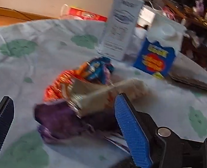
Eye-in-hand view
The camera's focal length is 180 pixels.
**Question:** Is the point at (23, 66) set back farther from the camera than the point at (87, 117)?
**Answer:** Yes

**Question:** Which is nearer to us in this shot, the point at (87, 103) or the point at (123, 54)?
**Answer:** point at (87, 103)

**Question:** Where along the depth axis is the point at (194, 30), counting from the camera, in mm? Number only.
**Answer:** 1484

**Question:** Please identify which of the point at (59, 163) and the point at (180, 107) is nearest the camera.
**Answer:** point at (59, 163)

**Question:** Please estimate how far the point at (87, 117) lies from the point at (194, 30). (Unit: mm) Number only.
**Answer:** 1624

